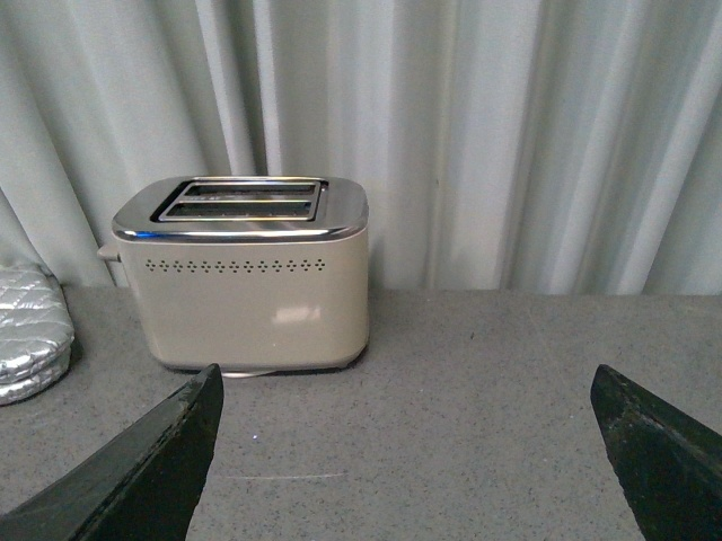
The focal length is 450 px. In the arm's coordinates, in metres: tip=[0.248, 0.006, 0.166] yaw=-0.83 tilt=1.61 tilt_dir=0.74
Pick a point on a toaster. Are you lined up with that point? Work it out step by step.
Toaster: at (254, 281)
Where the gripper would land if lowered vertically: below the image
Offset right in the image ≈ -0.113 m
Offset up in the image ≈ 0.297 m
Image right, in the arm's axes = (cos(yaw), sin(yaw)) = (cos(-0.83), sin(-0.83)) = (0.675, -0.738)
Image up, in the arm's axes = (-sin(yaw), cos(yaw)) = (0.738, 0.675)
Move = offset right * image right + offset up * image up = -0.113 * (0.675, -0.738) + 0.297 * (0.738, 0.675) = (0.143, 0.284) m
Target = tip + move = (0.248, 0.006) + (0.143, 0.284) = (0.391, 0.290) m
Distance to move = sqrt(0.143^2 + 0.284^2) = 0.318 m
Lined up (within 0.02 m)? 0.318 >= 0.02, so no
